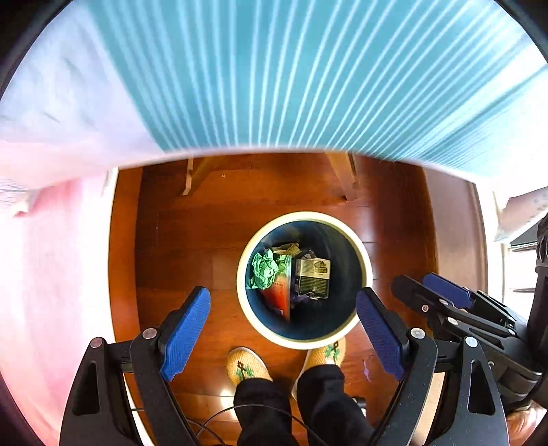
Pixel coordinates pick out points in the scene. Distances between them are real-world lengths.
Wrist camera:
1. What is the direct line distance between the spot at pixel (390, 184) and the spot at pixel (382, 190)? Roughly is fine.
Approximately 5 centimeters.
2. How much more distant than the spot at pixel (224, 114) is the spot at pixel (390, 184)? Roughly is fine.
Approximately 63 centimeters.
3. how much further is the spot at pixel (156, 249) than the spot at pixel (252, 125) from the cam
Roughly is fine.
Approximately 48 centimeters.
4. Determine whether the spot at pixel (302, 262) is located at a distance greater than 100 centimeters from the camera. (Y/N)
N.
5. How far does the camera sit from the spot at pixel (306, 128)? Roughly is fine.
Approximately 8 centimeters.
